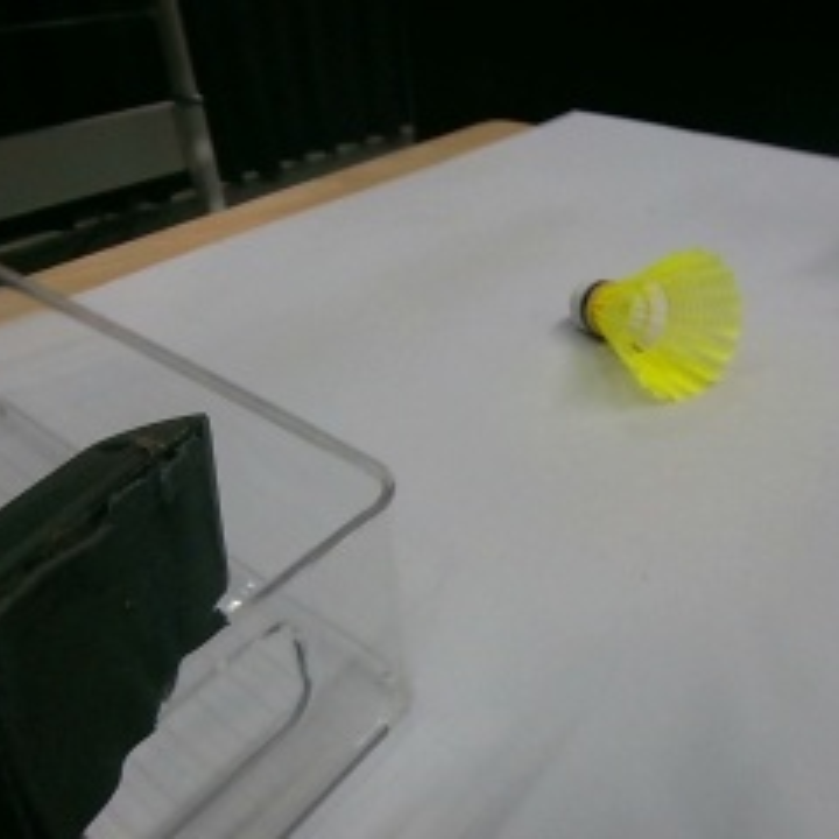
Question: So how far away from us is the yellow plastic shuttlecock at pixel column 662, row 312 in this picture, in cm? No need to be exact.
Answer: Depth: 35 cm.

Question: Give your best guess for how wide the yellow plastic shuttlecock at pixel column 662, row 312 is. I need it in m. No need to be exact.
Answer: That'd be about 0.06 m.

